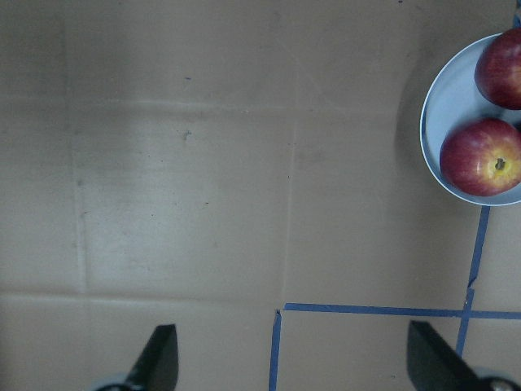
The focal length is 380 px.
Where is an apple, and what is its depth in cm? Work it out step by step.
Location: (480, 154)
Endpoints: (480, 119), (480, 195)
Apparent span = 195 - 119 = 76 px
Real span ≈ 7.6 cm
Distance = focal length · real span / apparent span = 380 · 7.6 / 76 = 38.0 cm
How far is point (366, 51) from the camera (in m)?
0.404
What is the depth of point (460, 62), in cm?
39.4
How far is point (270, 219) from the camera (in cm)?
44.5
